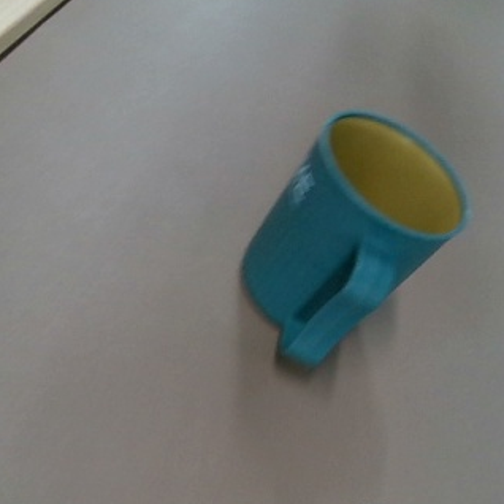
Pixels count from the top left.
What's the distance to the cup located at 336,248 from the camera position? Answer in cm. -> 27.9 centimeters
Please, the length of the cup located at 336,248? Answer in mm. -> 120 millimeters
